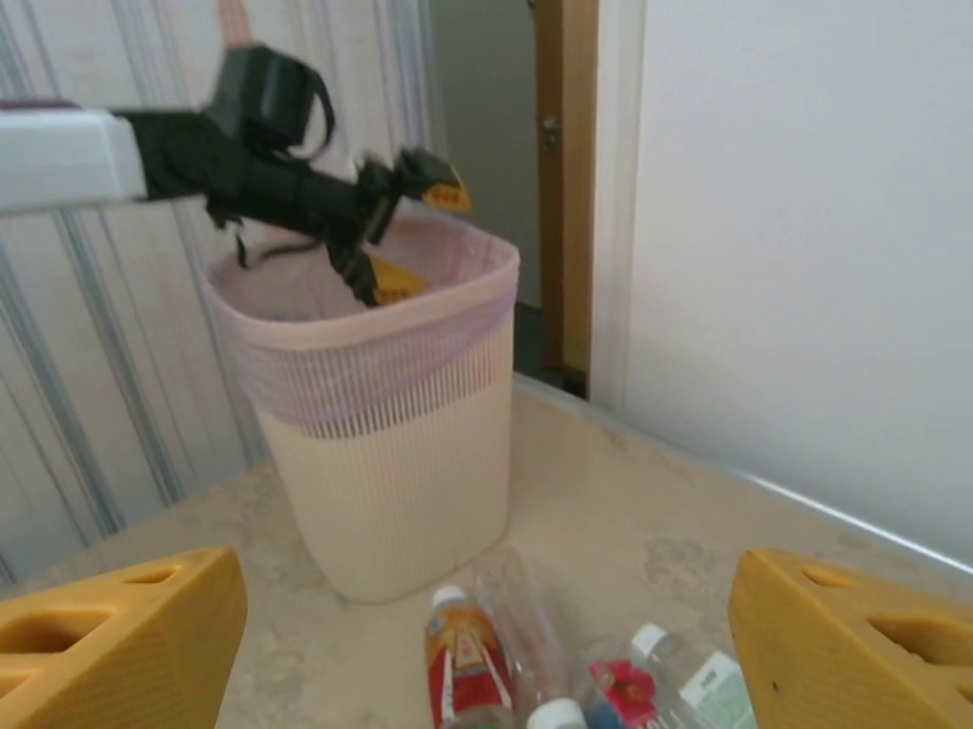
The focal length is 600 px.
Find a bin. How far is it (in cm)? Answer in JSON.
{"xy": [383, 403], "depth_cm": 44.4}
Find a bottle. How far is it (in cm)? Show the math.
Pixel: (472, 690)
Edges: (426, 661), (503, 654)
Apparent span = √((503 - 426)² + (661 - 654)²) = 77 px
True span ≈ 5.9 cm
Distance = focal length × true span / apparent span = 600 × 5.9 / 77 = 46.0 cm
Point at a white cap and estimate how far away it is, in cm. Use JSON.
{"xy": [649, 634], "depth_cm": 47.1}
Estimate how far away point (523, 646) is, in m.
0.467
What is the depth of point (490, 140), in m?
2.549
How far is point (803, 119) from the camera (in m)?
0.591
